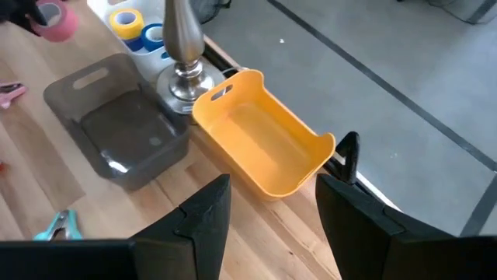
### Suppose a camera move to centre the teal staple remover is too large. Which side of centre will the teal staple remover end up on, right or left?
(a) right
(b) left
a

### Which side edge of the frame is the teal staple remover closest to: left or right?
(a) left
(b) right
a

